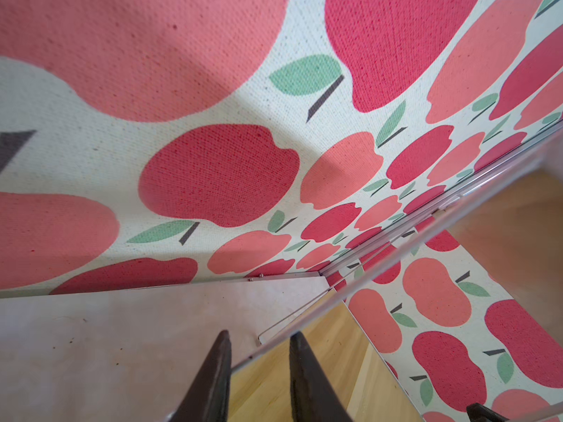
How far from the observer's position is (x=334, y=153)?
304 millimetres

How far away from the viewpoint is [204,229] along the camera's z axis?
0.942ft

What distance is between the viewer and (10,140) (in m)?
0.115

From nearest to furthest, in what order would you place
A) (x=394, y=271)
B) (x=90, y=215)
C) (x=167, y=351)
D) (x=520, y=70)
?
(x=90, y=215) < (x=167, y=351) < (x=520, y=70) < (x=394, y=271)

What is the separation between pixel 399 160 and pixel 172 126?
0.393 m

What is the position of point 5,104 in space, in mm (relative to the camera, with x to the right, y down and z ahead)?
(-135, -49, 103)

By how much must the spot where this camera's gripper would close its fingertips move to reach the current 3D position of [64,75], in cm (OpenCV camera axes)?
(-9.8, -11.2, 1.2)

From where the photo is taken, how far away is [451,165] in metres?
0.609

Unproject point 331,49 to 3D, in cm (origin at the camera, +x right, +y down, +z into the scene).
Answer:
(3.7, -11.3, 17.8)

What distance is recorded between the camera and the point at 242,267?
470 millimetres

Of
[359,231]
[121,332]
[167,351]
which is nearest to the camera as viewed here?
[121,332]

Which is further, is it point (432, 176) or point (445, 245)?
point (445, 245)

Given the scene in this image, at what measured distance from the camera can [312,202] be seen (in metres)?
0.395

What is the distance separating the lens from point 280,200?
1.088 feet

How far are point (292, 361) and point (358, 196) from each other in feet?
1.378

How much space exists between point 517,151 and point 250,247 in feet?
2.723

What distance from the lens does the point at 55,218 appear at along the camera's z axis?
16.7 cm

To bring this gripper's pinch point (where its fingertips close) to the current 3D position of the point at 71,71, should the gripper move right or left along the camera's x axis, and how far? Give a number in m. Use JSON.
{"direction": "left", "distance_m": 0.095}

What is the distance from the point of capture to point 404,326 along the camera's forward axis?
781 millimetres

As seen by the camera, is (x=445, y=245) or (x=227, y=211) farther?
(x=445, y=245)

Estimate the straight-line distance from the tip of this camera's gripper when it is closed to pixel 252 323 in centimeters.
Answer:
37.0

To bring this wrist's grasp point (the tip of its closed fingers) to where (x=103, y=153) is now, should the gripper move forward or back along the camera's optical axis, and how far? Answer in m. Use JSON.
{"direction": "forward", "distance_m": 0.053}

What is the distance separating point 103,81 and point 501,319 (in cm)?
93.8

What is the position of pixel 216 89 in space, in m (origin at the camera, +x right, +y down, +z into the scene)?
(-0.044, -0.077, 0.155)

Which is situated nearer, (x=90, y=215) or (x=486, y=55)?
(x=90, y=215)

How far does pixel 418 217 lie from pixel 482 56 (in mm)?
563
